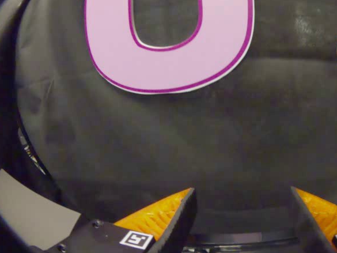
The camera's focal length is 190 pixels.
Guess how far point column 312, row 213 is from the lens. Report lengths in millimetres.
77 mm

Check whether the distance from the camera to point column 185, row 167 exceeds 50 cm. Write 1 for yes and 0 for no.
0

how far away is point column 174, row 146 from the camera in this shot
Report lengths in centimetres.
31.9 cm

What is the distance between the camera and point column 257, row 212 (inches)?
14.3 in

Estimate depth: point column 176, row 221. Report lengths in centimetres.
10.0 cm

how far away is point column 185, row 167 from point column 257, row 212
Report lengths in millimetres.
219 mm

